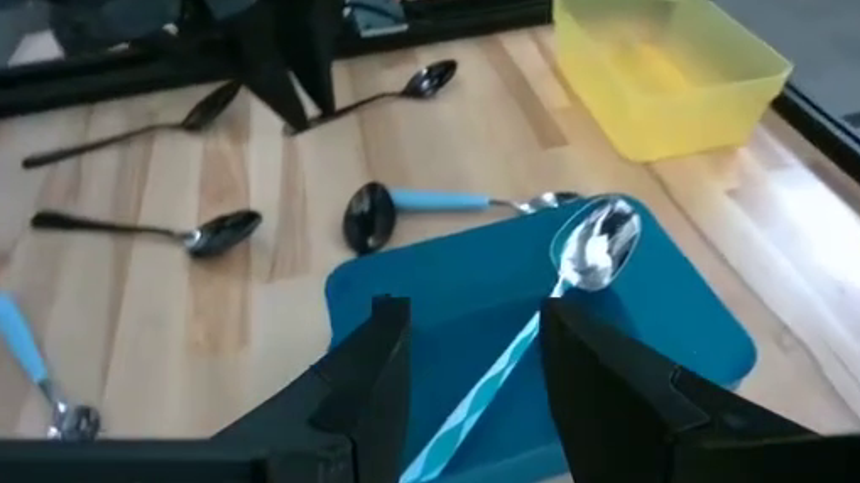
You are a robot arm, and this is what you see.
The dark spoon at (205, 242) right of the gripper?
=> no
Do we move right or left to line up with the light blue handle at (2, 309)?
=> left
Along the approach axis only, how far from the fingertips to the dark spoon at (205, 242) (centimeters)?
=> about 26.8 centimeters
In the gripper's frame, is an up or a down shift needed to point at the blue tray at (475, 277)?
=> down
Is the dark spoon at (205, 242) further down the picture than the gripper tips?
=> no
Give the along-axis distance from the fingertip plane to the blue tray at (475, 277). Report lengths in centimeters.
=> about 20.3 centimeters
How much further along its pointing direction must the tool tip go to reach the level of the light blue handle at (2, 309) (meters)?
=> about 0.225 meters
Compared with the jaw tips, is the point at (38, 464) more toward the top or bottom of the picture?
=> bottom
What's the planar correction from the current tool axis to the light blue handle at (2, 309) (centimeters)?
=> left by 29.9 centimeters / down by 11.8 centimeters
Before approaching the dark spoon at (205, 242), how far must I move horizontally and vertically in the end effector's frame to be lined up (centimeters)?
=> left by 17.5 centimeters / down by 8.6 centimeters
